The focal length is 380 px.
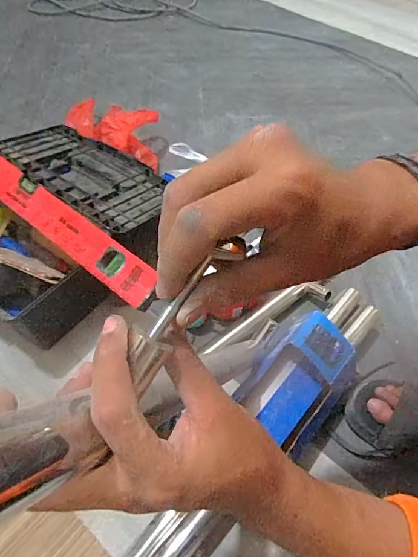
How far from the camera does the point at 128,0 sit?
1.564 meters

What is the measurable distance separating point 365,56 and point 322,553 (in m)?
1.501

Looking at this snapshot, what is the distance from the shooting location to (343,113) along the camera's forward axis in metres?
1.150

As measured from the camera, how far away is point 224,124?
1119 mm

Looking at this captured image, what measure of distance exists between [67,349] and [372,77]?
122.4 centimetres

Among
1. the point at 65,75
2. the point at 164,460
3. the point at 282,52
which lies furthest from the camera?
the point at 282,52

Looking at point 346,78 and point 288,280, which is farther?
point 346,78

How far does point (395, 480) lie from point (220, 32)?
4.868 feet

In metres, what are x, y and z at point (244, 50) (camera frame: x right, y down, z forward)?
(0.122, -0.774, 1.369)

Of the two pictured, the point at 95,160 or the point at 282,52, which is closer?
the point at 95,160

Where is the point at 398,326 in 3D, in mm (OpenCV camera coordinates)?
(358, 94, 717)

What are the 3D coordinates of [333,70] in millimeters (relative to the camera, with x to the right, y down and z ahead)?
(401, -667, 1288)

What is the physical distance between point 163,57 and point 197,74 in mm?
167

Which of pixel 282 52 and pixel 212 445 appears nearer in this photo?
pixel 212 445

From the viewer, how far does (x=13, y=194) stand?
25.52 inches

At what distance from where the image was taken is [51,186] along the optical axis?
0.738 metres

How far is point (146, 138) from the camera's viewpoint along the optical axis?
104.7cm

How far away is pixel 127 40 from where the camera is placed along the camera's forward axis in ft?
4.531

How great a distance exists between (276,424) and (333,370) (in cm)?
11.0

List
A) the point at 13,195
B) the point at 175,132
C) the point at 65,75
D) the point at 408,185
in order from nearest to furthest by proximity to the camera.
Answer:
the point at 408,185
the point at 13,195
the point at 175,132
the point at 65,75

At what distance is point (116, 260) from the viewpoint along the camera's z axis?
0.560 meters

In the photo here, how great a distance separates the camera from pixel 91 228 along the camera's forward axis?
594mm

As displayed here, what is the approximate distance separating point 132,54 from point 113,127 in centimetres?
61.4
